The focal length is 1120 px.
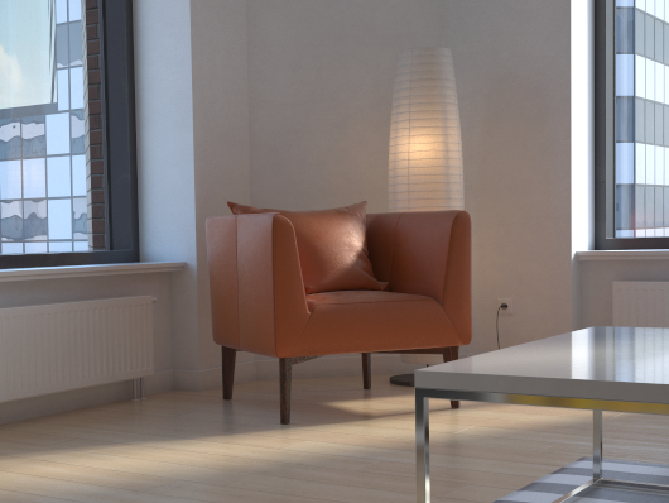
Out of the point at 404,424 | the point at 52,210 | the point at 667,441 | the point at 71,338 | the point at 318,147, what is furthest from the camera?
the point at 318,147

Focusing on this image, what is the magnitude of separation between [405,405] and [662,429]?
104cm

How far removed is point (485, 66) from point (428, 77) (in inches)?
21.2

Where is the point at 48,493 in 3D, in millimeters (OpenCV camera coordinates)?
(-804, 681, 3064)

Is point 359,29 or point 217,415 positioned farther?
point 359,29

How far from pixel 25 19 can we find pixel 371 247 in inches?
71.4

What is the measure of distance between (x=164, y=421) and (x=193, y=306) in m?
0.95

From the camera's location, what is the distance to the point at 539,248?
5.52 metres

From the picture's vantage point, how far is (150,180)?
5250mm

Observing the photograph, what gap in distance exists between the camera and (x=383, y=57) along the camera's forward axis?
5677mm

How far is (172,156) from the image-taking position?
5.18 metres

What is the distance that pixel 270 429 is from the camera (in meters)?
4.10

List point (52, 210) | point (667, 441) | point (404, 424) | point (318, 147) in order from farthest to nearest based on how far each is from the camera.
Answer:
1. point (318, 147)
2. point (52, 210)
3. point (404, 424)
4. point (667, 441)

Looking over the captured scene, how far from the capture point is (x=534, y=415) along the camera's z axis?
14.4 ft

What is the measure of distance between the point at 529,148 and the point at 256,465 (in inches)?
105

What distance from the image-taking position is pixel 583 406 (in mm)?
2017

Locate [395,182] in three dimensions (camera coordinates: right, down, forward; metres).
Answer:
(0.28, -0.32, 5.26)

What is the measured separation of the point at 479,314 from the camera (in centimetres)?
568

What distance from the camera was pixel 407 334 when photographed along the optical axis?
4393mm

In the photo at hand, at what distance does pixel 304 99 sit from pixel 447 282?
1514 mm

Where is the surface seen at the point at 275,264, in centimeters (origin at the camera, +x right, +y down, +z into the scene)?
(-22, 5, 415)

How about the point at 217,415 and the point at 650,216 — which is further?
the point at 650,216
